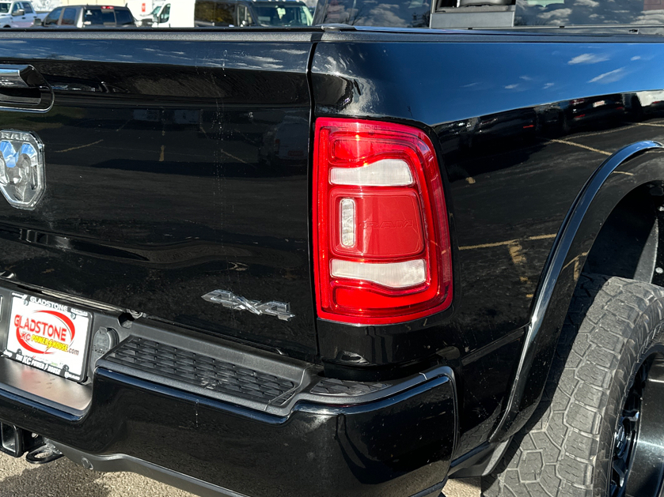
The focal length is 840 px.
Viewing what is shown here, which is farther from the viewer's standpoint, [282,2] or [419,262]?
[282,2]

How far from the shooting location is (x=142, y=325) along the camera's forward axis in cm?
211

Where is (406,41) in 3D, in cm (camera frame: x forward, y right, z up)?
(175, 16, 44)

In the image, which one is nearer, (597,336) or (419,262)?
(419,262)

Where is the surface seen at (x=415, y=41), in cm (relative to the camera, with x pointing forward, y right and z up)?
(178, 18, 45)

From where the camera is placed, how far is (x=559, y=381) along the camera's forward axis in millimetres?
2239

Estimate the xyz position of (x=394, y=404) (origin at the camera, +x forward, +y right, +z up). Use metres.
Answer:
(1.73, 0.13, -0.31)

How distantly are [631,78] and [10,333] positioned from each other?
1.97 metres

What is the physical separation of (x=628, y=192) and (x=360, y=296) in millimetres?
1140

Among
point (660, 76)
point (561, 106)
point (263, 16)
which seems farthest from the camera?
point (263, 16)

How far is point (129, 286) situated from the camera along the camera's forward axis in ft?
6.96

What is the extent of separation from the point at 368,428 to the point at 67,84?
3.60 ft

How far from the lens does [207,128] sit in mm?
1836

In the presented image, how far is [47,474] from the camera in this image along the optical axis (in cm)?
322

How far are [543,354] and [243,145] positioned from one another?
921mm

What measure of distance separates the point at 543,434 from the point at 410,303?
0.69m

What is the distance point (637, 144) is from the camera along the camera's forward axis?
2.46 m

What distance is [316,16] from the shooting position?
4151mm

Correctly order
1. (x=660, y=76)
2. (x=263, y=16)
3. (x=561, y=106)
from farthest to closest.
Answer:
(x=263, y=16)
(x=660, y=76)
(x=561, y=106)

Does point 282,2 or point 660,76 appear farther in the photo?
point 282,2

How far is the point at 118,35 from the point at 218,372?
84 centimetres

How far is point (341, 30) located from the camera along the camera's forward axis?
68.7 inches

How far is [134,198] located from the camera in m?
2.02
